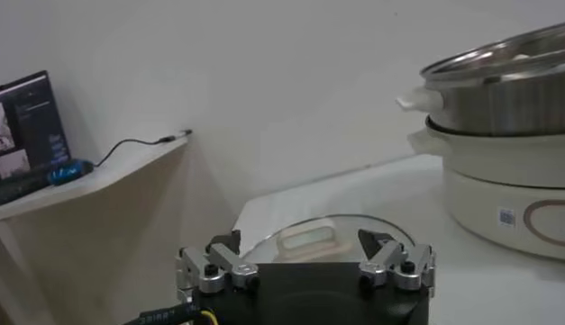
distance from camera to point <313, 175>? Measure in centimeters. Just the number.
77.6
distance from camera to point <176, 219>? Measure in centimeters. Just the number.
86.0
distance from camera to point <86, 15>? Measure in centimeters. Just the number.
72.7
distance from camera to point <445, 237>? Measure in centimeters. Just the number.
40.5
